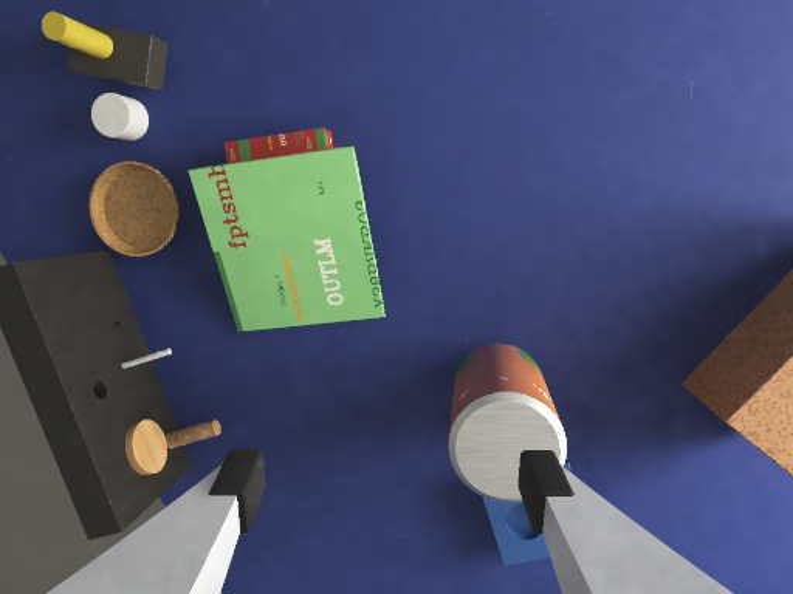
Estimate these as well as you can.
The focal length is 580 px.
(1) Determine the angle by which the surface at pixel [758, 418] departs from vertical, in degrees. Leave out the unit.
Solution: 90
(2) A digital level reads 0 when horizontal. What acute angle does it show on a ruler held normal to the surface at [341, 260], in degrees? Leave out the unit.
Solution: 73
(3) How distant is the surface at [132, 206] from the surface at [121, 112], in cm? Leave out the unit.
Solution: 7
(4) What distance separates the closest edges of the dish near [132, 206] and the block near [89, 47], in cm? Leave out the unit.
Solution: 6
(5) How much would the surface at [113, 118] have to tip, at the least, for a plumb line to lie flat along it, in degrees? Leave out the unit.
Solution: 90
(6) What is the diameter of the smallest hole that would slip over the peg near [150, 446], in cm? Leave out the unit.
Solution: 4
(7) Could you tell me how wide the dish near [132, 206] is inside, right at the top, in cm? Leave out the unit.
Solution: 7
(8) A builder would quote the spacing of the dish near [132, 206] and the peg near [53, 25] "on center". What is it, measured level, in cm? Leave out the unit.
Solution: 12
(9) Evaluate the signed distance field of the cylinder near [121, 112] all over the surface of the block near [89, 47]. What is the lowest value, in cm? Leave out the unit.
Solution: 1
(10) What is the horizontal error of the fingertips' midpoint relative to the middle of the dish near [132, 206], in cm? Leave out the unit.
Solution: 25
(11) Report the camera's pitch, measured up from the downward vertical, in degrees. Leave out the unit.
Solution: 12
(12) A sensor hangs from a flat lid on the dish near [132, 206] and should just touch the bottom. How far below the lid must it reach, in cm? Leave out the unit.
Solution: 1
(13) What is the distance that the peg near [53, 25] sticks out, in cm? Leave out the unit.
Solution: 5
